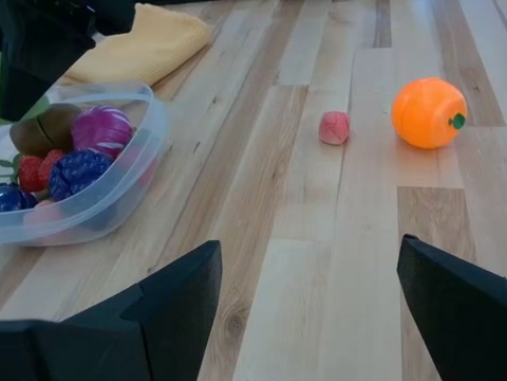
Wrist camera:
the orange toy fruit or the orange cloth @ x=139, y=54 in front = The orange toy fruit.
the orange toy fruit est. width = 2.2 inches.
direct distance the orange cloth @ x=139, y=54–the orange toy fruit @ x=428, y=105 = 14.3 inches.
